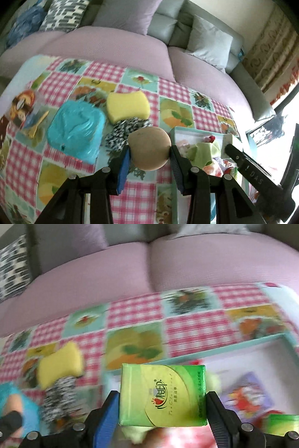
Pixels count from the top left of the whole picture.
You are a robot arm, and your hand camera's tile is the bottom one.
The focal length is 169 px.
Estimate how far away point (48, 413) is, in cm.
21.0
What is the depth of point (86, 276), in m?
0.524
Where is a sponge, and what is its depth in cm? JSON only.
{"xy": [61, 364], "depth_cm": 25.8}
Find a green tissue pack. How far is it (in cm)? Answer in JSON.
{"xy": [162, 394], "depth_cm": 11.2}
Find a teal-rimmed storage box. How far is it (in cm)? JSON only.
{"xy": [243, 345], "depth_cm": 22.8}
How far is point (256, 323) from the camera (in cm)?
28.0
